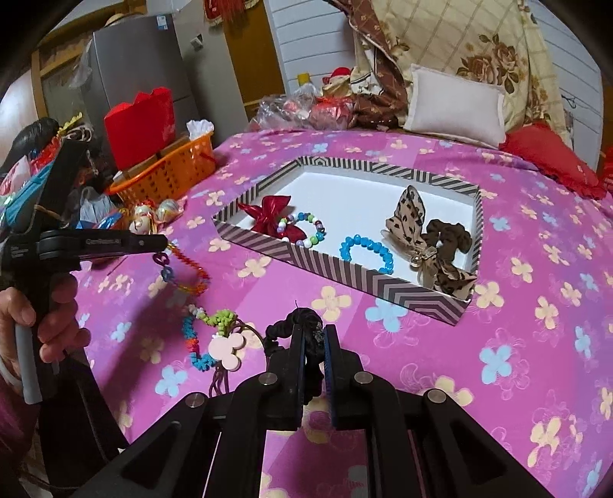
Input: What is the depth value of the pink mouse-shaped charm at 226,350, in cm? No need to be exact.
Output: 20 centimetres.
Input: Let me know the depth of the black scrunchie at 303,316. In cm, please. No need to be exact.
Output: 13 centimetres.
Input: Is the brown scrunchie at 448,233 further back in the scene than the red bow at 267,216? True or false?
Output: False.
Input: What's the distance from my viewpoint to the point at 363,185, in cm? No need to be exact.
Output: 37 centimetres.
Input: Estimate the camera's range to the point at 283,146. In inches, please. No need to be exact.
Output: 25 inches.
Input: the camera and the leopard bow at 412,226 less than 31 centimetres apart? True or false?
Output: True.
